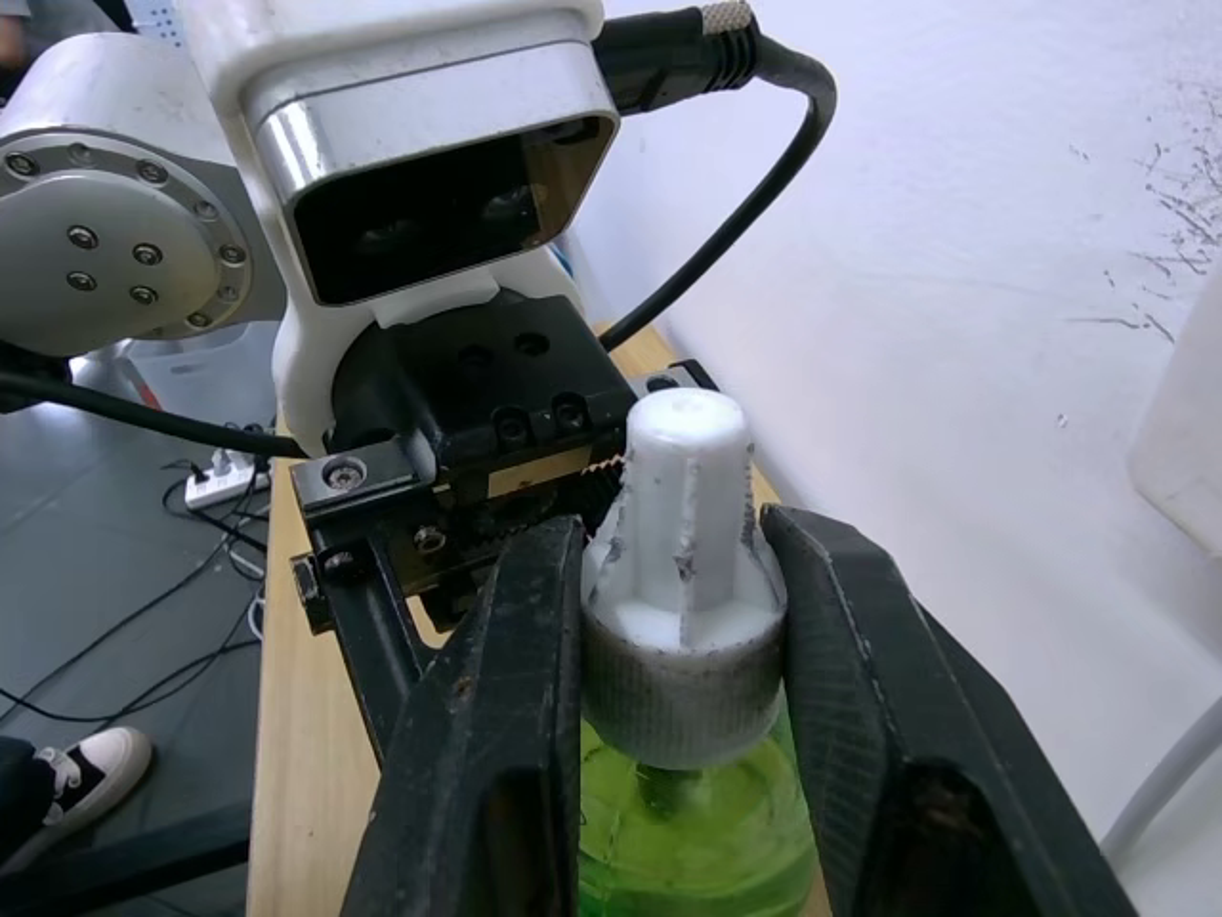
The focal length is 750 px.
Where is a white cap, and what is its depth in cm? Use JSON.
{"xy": [684, 587], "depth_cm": 8.1}
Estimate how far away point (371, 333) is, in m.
0.124
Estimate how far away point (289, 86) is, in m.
0.075
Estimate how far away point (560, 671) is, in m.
0.067
